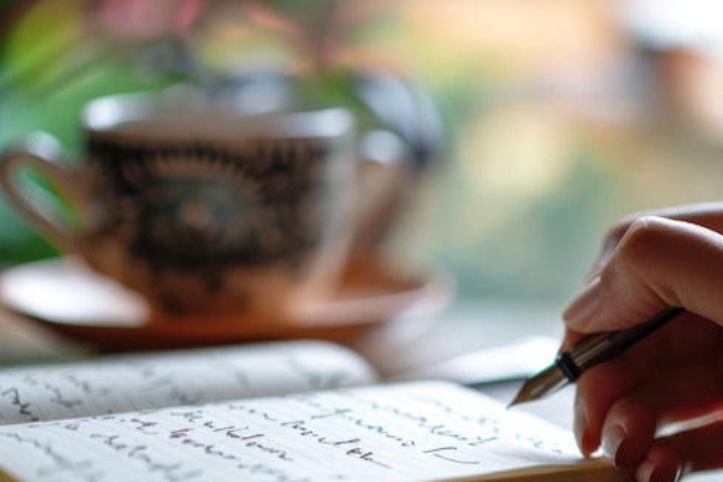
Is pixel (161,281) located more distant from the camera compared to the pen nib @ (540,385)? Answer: yes
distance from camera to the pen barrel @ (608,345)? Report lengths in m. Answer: around 0.607 metres
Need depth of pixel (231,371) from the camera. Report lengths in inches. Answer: around 27.0 inches
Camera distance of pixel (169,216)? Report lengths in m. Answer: around 0.845 metres
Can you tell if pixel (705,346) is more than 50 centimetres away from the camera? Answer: yes
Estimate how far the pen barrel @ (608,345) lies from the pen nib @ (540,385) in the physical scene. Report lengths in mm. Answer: around 30 millimetres
